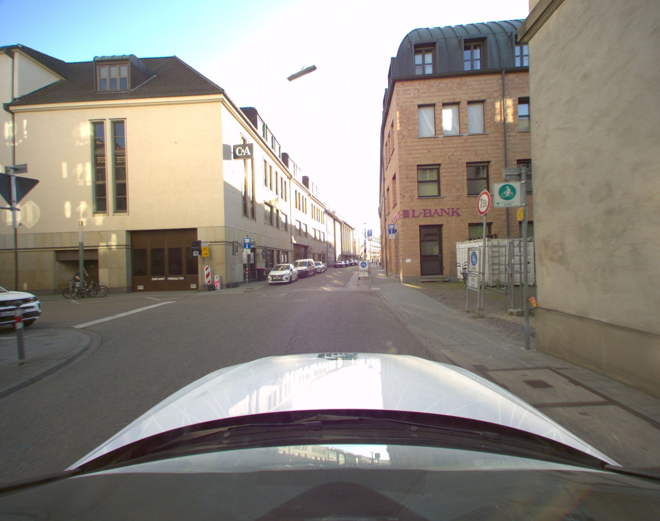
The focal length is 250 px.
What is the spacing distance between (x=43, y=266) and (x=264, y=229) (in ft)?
48.2

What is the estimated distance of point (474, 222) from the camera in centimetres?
1547

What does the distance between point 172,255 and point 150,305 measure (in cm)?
786

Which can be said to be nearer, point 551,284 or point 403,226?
point 551,284

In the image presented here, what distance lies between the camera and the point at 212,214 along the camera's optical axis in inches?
627

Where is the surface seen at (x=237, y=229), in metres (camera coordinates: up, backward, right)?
(2.10, -17.58, -6.93)

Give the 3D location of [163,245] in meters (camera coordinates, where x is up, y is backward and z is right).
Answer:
(0.88, -16.59, -11.52)

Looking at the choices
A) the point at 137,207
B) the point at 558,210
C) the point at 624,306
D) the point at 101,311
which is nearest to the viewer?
the point at 624,306

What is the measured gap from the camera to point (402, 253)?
15.4m

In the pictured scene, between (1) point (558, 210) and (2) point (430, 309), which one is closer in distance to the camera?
(1) point (558, 210)

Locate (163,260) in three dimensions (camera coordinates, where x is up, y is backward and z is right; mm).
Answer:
(-67, -16313, -11309)

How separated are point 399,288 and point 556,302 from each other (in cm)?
910

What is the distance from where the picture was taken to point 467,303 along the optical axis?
7985mm

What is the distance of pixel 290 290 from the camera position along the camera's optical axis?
533 inches

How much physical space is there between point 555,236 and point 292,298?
849 cm

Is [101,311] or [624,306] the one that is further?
[101,311]

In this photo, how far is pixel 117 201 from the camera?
16.5 meters

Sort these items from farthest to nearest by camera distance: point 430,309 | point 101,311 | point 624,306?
point 101,311 → point 430,309 → point 624,306

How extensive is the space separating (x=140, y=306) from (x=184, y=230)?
22.9 ft

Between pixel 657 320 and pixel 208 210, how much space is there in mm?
17996

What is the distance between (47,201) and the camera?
1657cm

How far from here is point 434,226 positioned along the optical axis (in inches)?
616

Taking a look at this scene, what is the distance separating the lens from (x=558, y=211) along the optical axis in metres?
3.52
